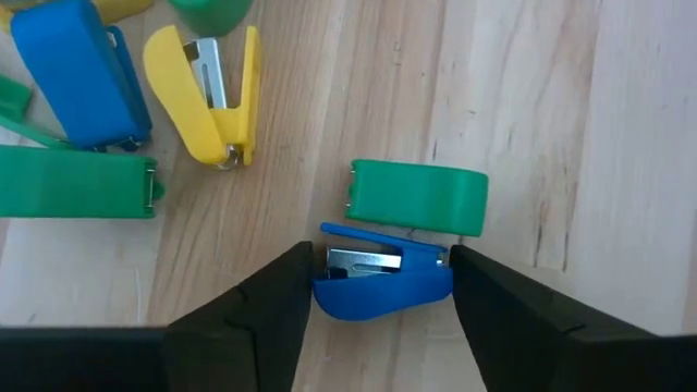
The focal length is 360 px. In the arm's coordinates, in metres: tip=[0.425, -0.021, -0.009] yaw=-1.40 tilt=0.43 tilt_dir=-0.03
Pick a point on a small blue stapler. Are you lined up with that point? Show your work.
Small blue stapler: pixel (383, 279)
Going straight down, the gripper lands at: (384, 257)
Error right in the image ≈ -0.003 m
Error up in the image ≈ -0.005 m
Image right, in the arm's axes = (cos(yaw), sin(yaw)) = (cos(-1.40), sin(-1.40)) = (0.170, -0.985)
Image up, in the arm's axes = (-sin(yaw), cos(yaw)) = (0.985, 0.170)
Move = error right * image right + error up * image up = -0.003 * (0.170, -0.985) + (-0.005) * (0.985, 0.170) = (-0.005, 0.002) m
Goal = tip + move = (0.425, -0.021) + (-0.005, 0.002) = (0.420, -0.019) m
Length of the move = sqrt((-0.005)^2 + 0.002^2) = 0.005 m
Lined up (within 0.02 m)? 0.005 < 0.02, so yes
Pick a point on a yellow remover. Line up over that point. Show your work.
Yellow remover: pixel (207, 93)
Going straight down, the gripper lands at: (384, 257)
Error right in the image ≈ -0.050 m
Error up in the image ≈ 0.046 m
Image right, in the arm's axes = (cos(yaw), sin(yaw)) = (cos(-1.40), sin(-1.40)) = (0.170, -0.985)
Image up, in the arm's axes = (-sin(yaw), cos(yaw)) = (0.985, 0.170)
Move = error right * image right + error up * image up = -0.050 * (0.170, -0.985) + 0.046 * (0.985, 0.170) = (0.037, 0.057) m
Goal = tip + move = (0.425, -0.021) + (0.037, 0.057) = (0.462, 0.036) m
Length of the move = sqrt(0.037^2 + 0.057^2) = 0.068 m
Lined up already (within 0.02 m)? 0.068 >= 0.02, so no
